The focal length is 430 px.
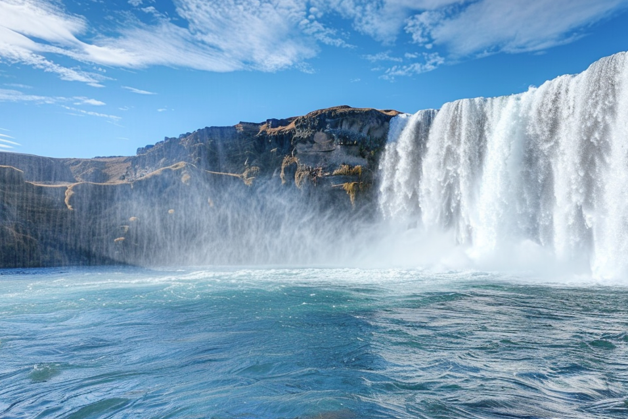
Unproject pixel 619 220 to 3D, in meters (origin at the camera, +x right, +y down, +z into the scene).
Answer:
(14.79, 0.52, 19.43)

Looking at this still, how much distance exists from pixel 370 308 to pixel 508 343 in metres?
5.45

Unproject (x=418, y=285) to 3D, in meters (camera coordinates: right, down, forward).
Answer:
(4.69, 3.35, 18.72)

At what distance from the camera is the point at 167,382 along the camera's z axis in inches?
277

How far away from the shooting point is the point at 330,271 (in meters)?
28.5

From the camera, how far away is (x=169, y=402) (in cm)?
612

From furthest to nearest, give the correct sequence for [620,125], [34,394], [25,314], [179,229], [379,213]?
[179,229] → [379,213] → [620,125] → [25,314] → [34,394]

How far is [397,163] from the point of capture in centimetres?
3367

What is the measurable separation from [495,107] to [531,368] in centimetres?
2266

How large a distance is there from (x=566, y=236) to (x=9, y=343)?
77.5 ft

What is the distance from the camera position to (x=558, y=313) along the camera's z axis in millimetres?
11334

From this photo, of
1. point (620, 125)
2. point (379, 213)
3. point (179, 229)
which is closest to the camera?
point (620, 125)

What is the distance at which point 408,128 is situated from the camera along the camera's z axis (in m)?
32.8

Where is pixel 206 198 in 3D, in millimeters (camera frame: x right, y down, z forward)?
(-10208, -1066, 43556)

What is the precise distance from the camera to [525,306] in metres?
12.5

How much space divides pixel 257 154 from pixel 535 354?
127ft

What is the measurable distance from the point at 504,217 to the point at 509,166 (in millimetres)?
3051

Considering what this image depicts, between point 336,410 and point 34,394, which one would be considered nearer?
point 336,410

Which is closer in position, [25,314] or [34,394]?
[34,394]

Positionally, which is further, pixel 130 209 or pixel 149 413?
pixel 130 209

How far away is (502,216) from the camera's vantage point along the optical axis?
25168 millimetres

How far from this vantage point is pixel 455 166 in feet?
93.3

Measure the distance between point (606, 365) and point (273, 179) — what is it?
120 ft
